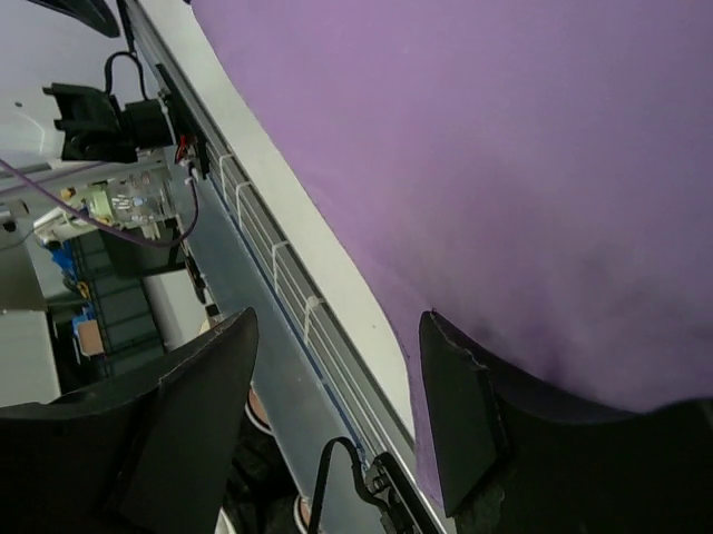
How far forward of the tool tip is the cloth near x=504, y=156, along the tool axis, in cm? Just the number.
2.1
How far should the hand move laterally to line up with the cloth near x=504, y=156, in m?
0.047 to the right
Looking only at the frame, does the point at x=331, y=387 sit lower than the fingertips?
yes
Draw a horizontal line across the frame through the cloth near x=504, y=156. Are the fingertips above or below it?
below
